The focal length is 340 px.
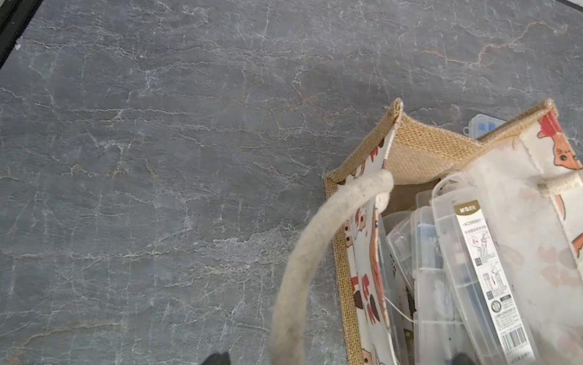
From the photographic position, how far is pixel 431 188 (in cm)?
29.0

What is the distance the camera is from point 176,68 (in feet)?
1.15

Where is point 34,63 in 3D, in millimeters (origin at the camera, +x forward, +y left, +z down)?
(336, 222, -99)

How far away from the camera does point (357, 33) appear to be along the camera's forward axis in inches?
15.50

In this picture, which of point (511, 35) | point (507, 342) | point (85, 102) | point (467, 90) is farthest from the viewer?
point (511, 35)

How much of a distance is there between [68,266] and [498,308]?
0.32 metres

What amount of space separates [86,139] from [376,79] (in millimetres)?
288

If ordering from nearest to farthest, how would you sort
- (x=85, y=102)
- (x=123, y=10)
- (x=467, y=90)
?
(x=85, y=102) → (x=123, y=10) → (x=467, y=90)

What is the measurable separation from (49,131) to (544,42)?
1.935 feet

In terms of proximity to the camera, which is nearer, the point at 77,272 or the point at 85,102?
the point at 77,272

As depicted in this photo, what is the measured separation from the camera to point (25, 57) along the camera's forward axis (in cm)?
33.6

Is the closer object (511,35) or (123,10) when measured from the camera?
(123,10)

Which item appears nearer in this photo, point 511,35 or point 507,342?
point 507,342

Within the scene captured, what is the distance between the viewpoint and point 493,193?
0.28 metres

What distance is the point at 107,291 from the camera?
29.3 cm

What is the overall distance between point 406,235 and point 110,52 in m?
0.31

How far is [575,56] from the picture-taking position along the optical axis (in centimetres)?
43.6

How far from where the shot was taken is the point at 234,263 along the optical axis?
30.9 centimetres

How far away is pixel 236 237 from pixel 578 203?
27.0 cm

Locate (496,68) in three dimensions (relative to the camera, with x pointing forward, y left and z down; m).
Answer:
(0.409, -0.269, -0.139)

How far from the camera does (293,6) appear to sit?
1.284 ft

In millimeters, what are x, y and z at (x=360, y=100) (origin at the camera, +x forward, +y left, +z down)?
(370, -79, -85)

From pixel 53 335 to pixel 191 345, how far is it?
0.314 ft
